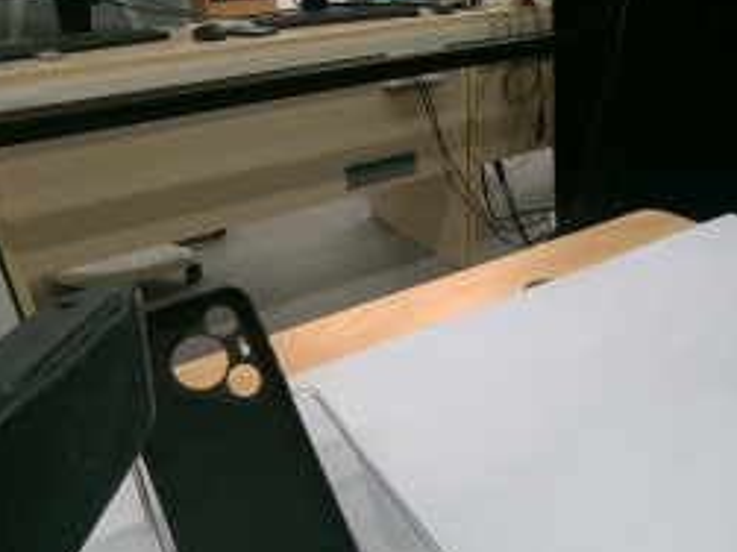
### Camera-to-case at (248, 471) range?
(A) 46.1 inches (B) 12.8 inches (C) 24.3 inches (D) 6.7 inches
(B)

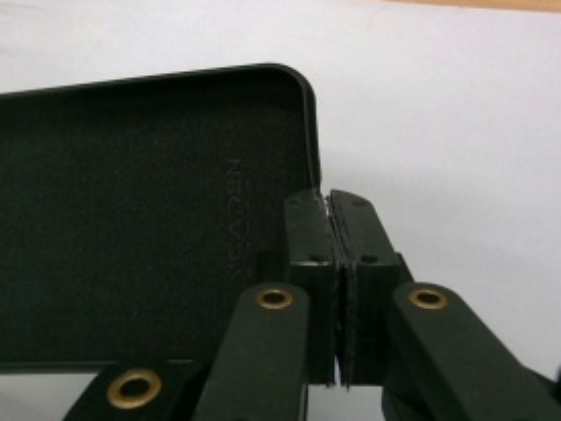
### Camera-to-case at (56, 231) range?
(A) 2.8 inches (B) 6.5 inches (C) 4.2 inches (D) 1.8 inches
(C)

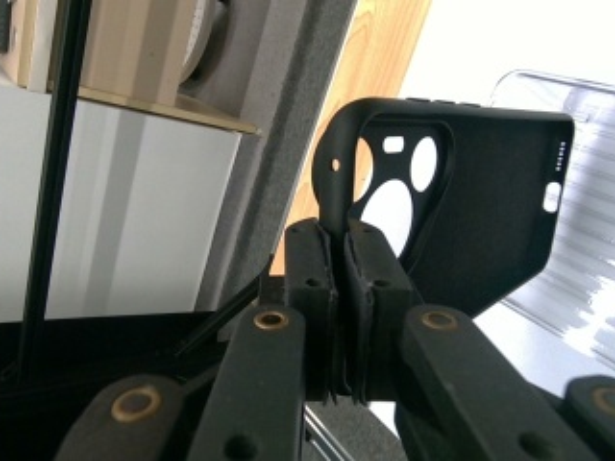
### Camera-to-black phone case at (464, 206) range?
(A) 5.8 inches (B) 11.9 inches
(A)

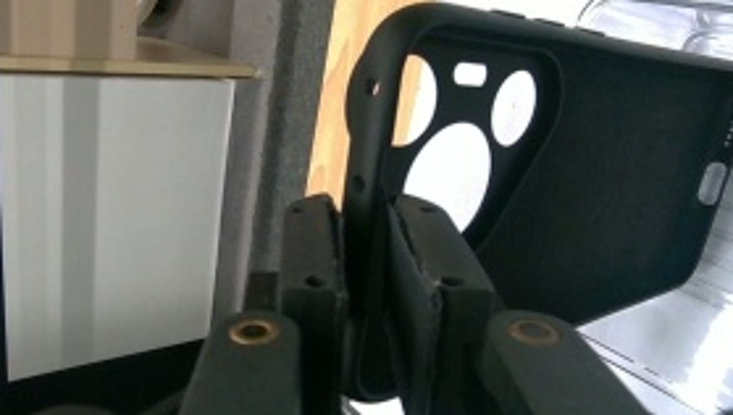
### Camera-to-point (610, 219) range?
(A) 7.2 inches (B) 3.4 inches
(A)

